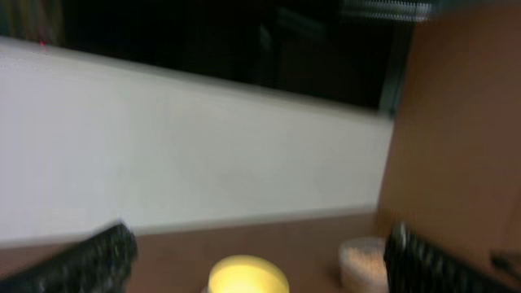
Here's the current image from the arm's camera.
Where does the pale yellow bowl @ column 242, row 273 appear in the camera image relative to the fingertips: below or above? below
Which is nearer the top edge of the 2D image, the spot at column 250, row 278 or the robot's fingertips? the robot's fingertips
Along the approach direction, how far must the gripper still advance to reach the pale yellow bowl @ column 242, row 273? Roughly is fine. ~9 inches
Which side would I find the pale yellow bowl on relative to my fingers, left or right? left
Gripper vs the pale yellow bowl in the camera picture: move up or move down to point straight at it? down
